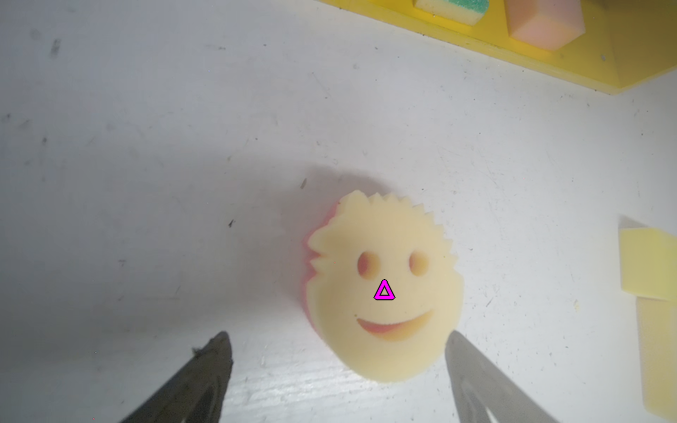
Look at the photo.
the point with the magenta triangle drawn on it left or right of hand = right
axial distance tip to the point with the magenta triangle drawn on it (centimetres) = 4.3
